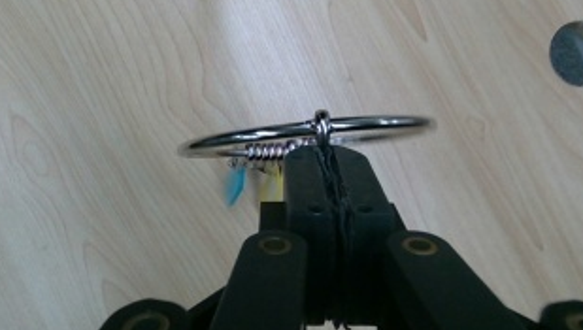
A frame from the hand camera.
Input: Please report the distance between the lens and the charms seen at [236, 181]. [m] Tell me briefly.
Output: Depth: 0.283 m.
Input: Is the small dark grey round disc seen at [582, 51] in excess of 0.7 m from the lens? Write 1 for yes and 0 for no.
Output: 0
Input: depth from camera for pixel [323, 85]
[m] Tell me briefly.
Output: 0.288 m from the camera.
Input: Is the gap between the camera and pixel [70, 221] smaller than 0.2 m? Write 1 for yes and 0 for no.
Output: 0
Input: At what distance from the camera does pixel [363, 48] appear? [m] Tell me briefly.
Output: Somewhere near 0.290 m.
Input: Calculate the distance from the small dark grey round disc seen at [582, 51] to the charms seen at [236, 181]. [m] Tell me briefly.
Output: About 0.277 m, straight-line.
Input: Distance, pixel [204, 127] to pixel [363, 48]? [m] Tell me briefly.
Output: I'd say 0.125 m.
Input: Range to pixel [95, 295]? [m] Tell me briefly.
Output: 0.273 m or so.
